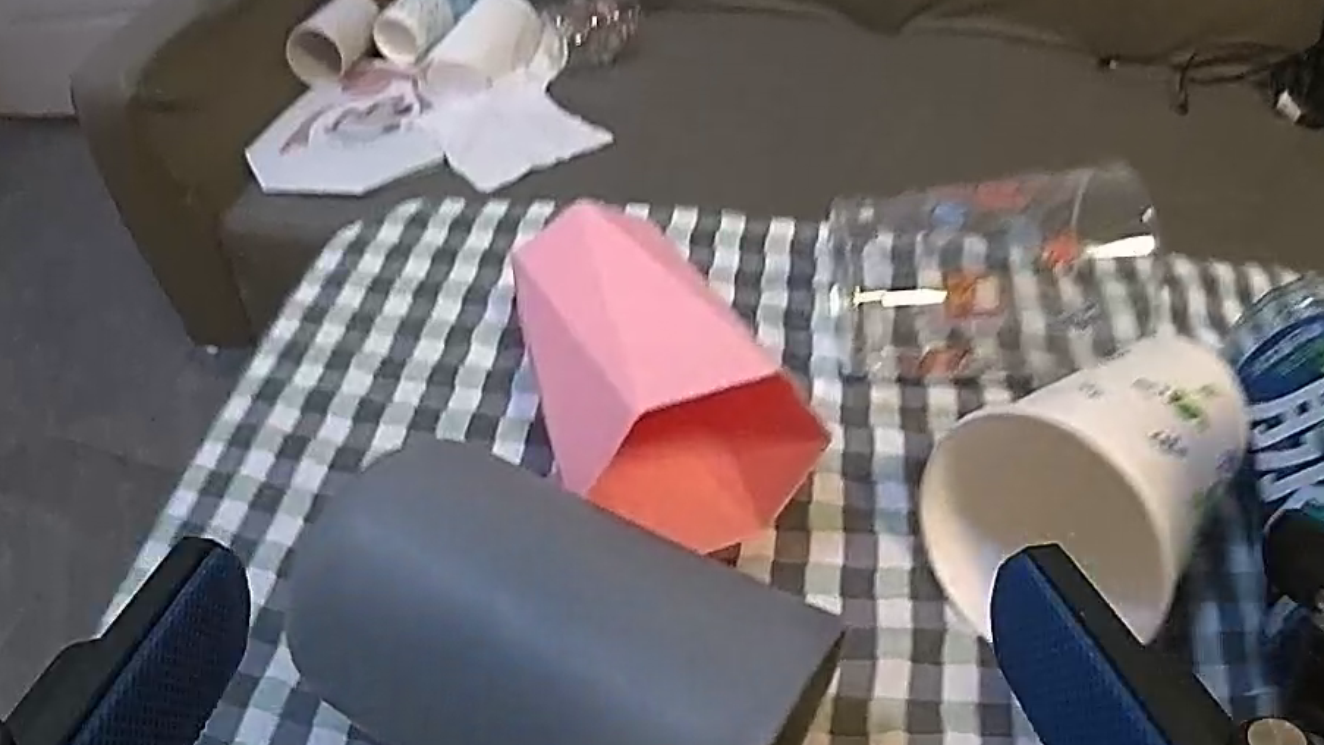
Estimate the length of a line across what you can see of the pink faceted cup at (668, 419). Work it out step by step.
True span ≈ 11.2 cm
Endpoints: (516, 248), (767, 531)
Apparent span = √((767 - 516)² + (531 - 248)²) = 378 px
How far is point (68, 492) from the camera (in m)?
0.905
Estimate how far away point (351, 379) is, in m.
0.293
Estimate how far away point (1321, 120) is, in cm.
82.8
